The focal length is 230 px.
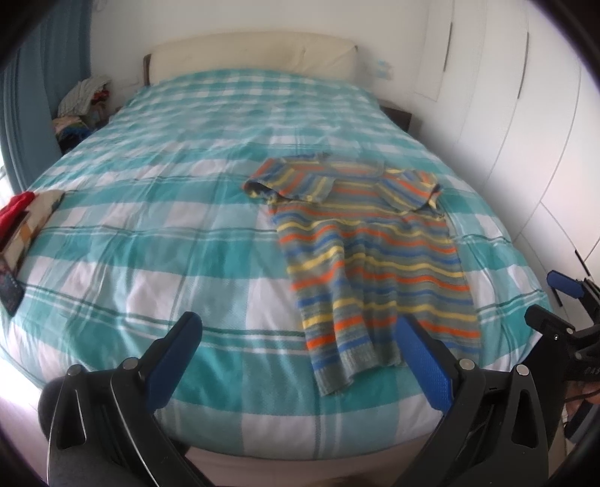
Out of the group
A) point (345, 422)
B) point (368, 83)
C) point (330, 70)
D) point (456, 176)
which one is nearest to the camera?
point (345, 422)

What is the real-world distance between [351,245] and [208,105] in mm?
1257

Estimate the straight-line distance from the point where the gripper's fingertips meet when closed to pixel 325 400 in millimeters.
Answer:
145

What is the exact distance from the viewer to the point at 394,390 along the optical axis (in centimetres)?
21.2

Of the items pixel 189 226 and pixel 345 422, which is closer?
pixel 345 422

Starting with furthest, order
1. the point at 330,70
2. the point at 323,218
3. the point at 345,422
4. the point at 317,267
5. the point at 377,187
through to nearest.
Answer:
the point at 330,70 → the point at 377,187 → the point at 323,218 → the point at 317,267 → the point at 345,422

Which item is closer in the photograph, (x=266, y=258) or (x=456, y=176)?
(x=266, y=258)

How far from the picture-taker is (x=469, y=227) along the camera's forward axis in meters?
0.41

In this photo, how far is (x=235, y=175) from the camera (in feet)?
1.61

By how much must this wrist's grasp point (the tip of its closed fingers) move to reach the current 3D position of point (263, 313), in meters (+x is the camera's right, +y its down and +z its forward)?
(-0.039, 0.043, 0.139)

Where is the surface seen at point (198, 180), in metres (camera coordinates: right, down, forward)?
(-0.220, -0.155, 0.477)

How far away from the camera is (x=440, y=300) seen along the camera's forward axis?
0.931 ft

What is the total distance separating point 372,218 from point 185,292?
1.093ft

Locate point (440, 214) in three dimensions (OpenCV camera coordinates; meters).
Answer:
(0.310, -0.074, 0.424)

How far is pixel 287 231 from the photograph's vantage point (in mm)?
356

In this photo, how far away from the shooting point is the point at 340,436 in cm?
18.1

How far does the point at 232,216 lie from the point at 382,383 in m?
0.35

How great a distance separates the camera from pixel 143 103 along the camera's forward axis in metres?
1.16

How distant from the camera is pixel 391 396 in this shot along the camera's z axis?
209 mm

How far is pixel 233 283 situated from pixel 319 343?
5.51 inches

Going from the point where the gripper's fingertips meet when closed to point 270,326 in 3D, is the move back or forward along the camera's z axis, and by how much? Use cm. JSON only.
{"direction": "forward", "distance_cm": 12.8}

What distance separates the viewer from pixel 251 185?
440mm

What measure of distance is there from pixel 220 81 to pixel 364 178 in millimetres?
1415

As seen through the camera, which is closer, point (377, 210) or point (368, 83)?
point (377, 210)

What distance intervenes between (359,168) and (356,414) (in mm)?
507

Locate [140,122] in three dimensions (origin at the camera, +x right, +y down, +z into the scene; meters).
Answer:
(-0.892, -0.726, 0.959)

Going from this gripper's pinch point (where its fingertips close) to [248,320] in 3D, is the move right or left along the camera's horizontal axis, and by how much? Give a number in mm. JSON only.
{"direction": "left", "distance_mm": 57}
